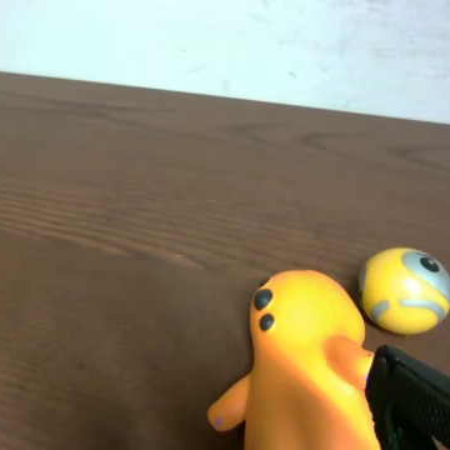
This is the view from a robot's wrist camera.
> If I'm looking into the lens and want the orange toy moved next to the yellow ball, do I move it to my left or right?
Left
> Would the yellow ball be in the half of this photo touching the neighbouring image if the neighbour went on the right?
Yes
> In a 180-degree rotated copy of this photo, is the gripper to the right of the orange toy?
Yes
